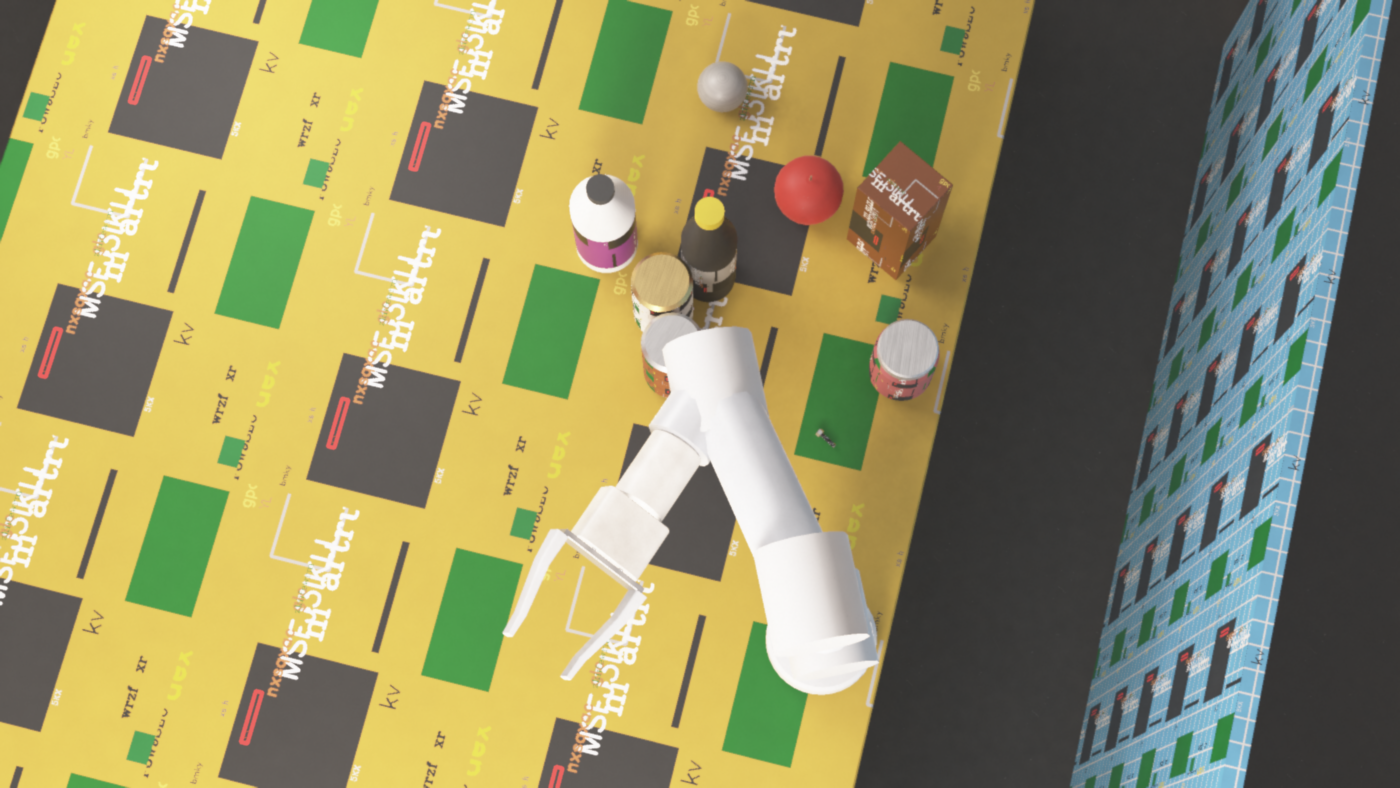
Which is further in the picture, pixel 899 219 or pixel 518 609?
pixel 899 219

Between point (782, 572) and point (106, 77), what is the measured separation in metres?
1.06

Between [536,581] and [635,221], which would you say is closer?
[536,581]

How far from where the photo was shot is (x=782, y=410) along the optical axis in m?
2.51

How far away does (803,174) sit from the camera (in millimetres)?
2503

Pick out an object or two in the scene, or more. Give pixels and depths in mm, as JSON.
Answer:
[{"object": "jar", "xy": [904, 360], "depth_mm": 2422}]

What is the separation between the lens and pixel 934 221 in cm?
246.5

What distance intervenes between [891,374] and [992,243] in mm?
855

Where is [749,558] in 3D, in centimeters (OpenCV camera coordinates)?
(5.4, 17.8, 247.1)

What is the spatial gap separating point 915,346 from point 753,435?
33.0 centimetres

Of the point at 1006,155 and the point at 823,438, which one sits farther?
the point at 1006,155

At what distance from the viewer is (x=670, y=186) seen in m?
2.57

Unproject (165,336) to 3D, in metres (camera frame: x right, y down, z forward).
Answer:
(-0.593, -0.064, 2.530)

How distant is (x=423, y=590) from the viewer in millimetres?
2462

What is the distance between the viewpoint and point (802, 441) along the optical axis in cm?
250.3

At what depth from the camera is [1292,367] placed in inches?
87.99

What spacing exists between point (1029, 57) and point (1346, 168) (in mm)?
1102

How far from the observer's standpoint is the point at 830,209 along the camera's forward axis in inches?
98.97
